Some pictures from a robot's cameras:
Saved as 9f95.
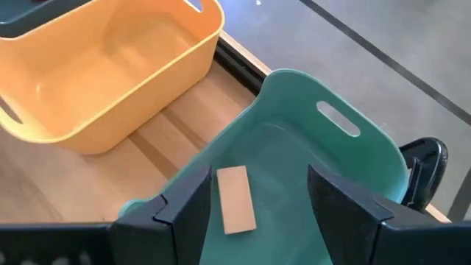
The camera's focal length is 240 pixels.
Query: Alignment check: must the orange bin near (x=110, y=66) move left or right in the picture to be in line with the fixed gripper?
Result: right
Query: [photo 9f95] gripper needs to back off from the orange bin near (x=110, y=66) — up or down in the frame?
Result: down
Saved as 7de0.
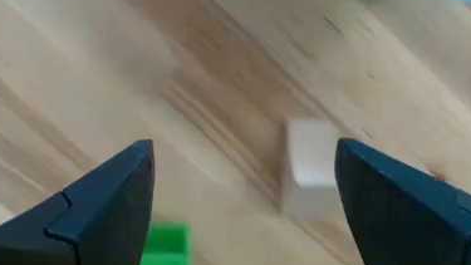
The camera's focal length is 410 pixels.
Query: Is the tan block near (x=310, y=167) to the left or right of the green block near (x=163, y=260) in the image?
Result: right
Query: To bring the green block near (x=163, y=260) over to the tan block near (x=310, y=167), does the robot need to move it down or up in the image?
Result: up
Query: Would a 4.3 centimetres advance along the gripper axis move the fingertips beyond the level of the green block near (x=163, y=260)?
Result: no
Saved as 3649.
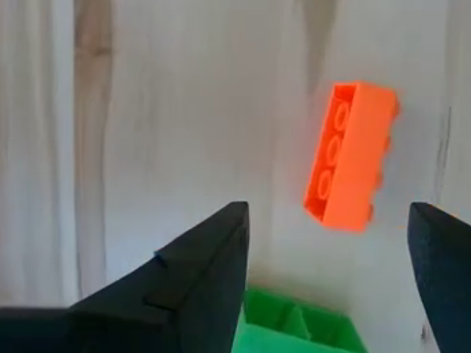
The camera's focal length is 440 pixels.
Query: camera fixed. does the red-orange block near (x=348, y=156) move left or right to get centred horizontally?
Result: left
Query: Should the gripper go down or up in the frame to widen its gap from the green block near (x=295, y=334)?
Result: up
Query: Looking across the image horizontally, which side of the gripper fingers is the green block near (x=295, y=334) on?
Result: left
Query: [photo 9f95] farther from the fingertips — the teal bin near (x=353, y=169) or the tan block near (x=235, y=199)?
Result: teal bin
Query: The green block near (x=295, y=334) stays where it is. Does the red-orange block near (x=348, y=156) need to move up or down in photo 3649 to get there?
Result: down
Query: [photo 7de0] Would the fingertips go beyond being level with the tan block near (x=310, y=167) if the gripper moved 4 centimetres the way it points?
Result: no
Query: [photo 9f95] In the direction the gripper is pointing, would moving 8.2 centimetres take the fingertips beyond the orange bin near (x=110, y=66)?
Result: no
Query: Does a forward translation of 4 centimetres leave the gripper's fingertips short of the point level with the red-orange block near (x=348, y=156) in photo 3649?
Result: yes
